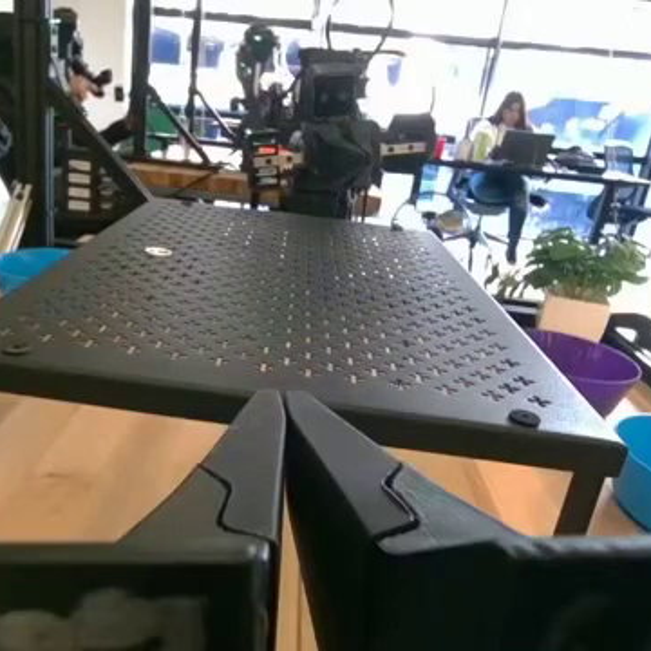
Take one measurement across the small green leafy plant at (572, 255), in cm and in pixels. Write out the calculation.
Physical size ≈ 7.0 cm
Opposite edges: (571, 297), (574, 232)
Apparent size = √((574 - 571)² + (297 - 232)²) = 65 px
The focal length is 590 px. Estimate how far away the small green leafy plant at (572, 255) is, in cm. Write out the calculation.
Depth = focal length × physical size / apparent size = 590 × 7.0 / 65 = 63.5 cm
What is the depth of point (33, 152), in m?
0.73
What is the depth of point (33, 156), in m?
0.73
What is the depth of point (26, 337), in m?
0.21
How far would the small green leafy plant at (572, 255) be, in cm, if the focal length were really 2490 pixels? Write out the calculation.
Depth = focal length × physical size / apparent size = 2490 × 7.0 / 65 = 268.2 cm
